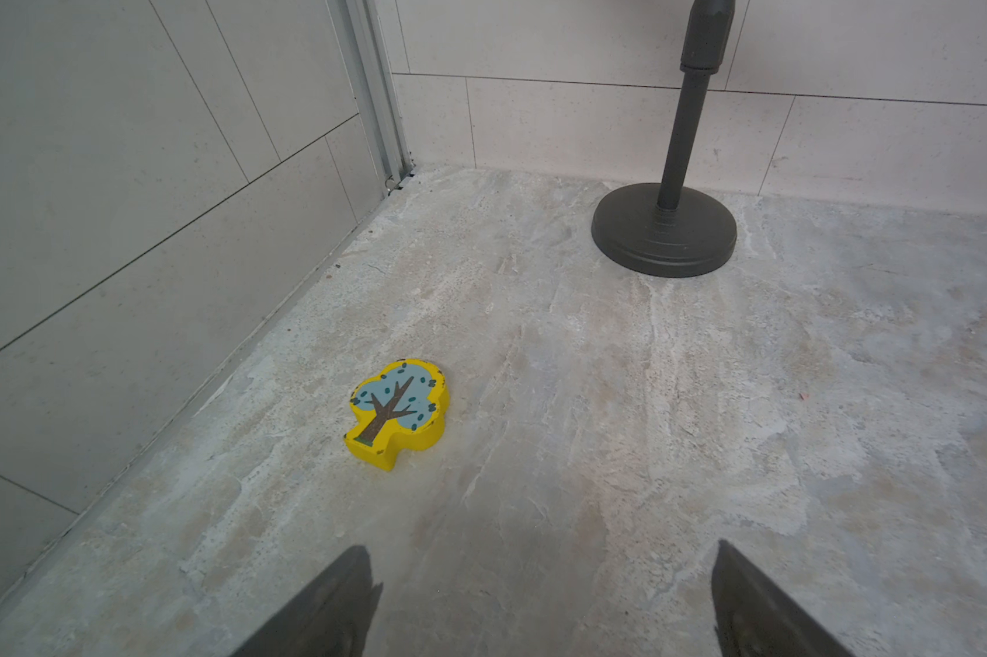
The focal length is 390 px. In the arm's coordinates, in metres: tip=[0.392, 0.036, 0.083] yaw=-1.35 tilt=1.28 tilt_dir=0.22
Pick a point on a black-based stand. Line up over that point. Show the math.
Black-based stand: at (665, 231)
Where the gripper would land: (544, 631)
Offset right in the image: about 0.095 m
Offset up in the image: about 0.234 m
Image right, in the arm's axes = (cos(yaw), sin(yaw)) = (cos(-1.35), sin(-1.35)) = (0.219, -0.976)
Image up, in the arm's axes = (-sin(yaw), cos(yaw)) = (0.976, 0.219)
Move = offset right * image right + offset up * image up = 0.095 * (0.219, -0.976) + 0.234 * (0.976, 0.219) = (0.249, -0.041) m
Target = tip + move = (0.392, 0.036) + (0.249, -0.041) = (0.641, -0.005) m
Distance to move = sqrt(0.249^2 + (-0.041)^2) = 0.252 m
Lined up before moving (within 0.02 m)? 0.252 >= 0.02, so no
